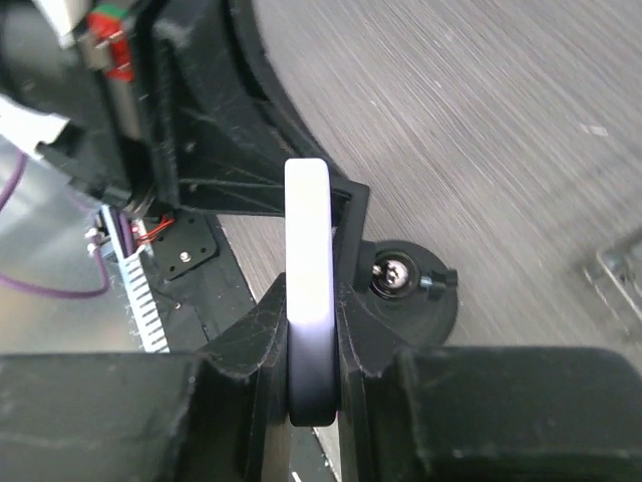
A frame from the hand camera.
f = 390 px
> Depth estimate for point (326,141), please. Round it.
17 in.
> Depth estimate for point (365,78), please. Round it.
17 in.
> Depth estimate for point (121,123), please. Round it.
5 in.
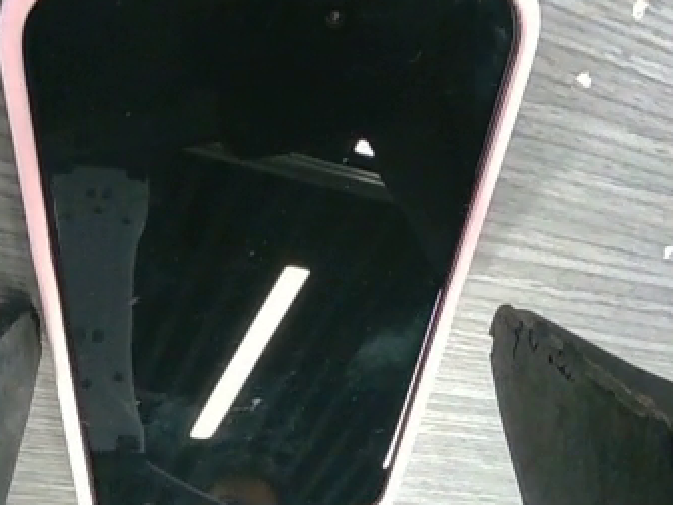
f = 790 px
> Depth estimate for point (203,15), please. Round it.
4 in.
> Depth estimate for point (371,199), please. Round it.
5 in.
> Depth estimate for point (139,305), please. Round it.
6 in.
